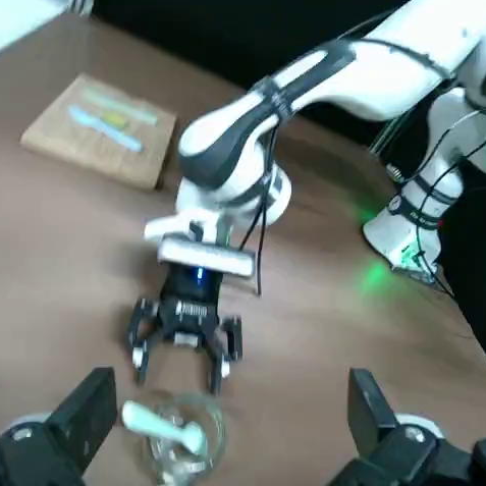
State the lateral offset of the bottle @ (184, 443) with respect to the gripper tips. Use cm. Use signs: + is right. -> -6.9
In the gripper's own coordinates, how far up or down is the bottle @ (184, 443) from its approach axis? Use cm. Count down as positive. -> 18.1
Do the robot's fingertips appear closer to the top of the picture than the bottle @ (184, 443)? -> yes
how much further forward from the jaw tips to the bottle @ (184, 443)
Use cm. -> 22.5
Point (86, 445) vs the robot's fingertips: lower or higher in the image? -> lower
